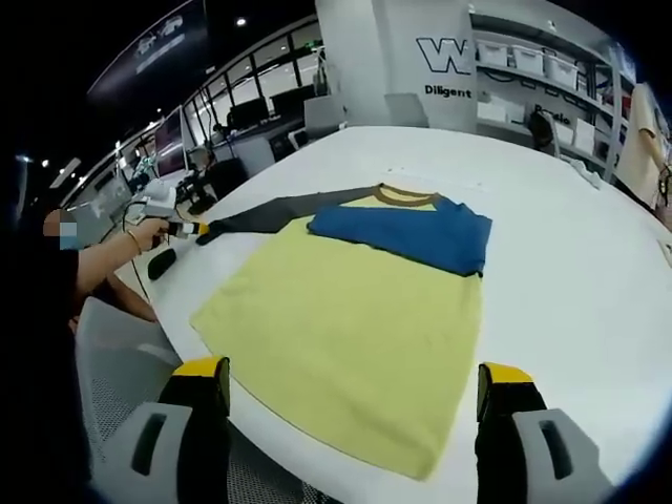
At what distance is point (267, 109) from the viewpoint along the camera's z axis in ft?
7.75

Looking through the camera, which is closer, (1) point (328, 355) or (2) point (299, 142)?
(1) point (328, 355)

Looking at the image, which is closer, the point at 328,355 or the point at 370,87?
the point at 328,355

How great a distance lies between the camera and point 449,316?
228mm

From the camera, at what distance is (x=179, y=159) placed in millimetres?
507

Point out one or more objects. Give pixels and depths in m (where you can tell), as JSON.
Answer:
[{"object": "grey mesh chair", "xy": [116, 358]}, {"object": "blue panel", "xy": [404, 231], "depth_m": 0.337}, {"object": "white table", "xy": [567, 274]}, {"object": "dark grey sleeve", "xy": [263, 212], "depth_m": 0.472}, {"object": "garment", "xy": [347, 315], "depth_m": 0.254}]

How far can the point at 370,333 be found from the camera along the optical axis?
23.3cm

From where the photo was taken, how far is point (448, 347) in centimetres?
20.3

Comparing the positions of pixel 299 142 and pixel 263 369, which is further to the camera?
pixel 299 142

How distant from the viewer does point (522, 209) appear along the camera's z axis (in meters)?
0.34

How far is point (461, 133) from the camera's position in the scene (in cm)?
77.3

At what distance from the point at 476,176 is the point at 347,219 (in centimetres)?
35.7

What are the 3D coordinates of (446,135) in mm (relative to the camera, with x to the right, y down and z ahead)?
(411, -532, 750)

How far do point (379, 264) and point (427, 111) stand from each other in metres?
2.60

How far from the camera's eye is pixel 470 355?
0.623ft

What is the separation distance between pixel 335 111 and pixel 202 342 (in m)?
2.41

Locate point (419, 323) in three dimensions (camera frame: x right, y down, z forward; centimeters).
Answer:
(7.8, 6.7, 23.0)

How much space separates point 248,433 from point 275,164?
32.77 inches
